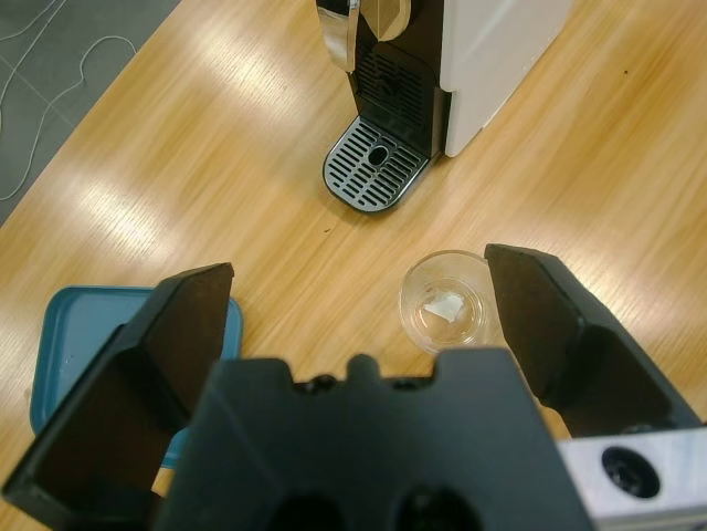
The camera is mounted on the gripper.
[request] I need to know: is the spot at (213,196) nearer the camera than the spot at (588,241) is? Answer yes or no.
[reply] No.
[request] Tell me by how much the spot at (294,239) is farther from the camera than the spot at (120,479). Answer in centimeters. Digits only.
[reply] 26.5
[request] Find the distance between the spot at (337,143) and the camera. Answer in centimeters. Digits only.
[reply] 31.2
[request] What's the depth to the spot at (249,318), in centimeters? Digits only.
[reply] 32.8
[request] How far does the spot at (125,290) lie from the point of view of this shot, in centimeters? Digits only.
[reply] 35.1
